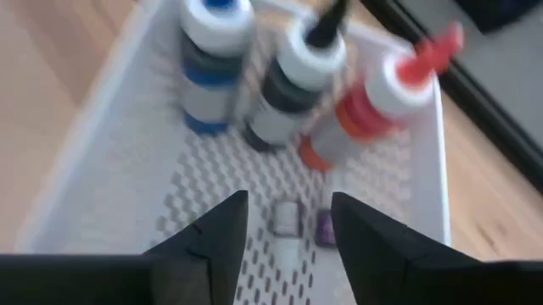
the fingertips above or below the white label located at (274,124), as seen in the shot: Below.
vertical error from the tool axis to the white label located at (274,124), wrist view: Up by 0.017 metres.
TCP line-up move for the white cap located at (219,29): Left by 0.030 metres, then up by 0.064 metres.
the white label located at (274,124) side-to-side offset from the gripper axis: Left by 0.008 metres.
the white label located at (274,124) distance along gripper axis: 0.057 metres.
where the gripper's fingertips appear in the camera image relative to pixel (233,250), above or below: Above.
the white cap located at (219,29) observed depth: 0.108 metres.
